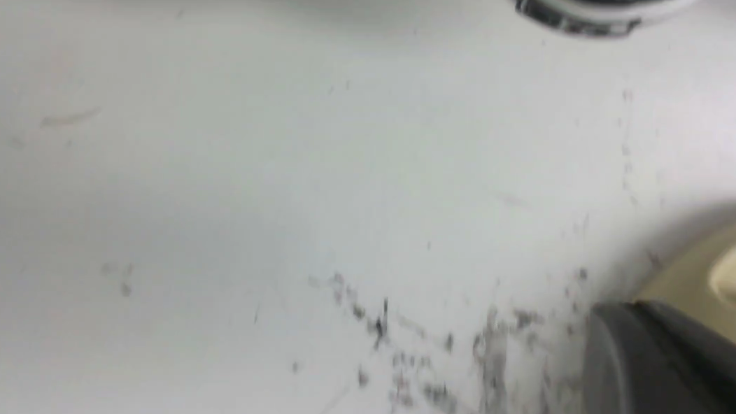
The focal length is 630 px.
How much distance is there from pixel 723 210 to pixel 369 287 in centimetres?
13.2

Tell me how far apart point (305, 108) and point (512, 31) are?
0.086 meters

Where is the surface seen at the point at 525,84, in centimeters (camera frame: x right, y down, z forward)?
(6.0, -4.7, 24.3)

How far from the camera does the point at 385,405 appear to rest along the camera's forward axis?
244mm

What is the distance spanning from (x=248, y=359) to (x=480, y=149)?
125 millimetres

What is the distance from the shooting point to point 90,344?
0.266 metres

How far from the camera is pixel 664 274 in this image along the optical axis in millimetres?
226

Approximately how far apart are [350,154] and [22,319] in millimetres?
154

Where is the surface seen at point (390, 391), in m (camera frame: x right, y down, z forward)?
(0.008, 0.071, 0.244)

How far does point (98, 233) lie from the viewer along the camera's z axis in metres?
0.264

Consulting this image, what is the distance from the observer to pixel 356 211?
251mm

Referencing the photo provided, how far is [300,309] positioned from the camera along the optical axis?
0.255m

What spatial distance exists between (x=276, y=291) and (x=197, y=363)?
0.144 ft

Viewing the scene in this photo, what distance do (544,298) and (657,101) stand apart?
0.085 metres

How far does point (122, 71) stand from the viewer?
26.6 centimetres

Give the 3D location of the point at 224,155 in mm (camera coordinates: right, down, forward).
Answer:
(-58, -21, 258)

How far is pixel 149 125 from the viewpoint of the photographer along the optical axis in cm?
26.3

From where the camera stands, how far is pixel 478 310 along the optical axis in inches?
9.49
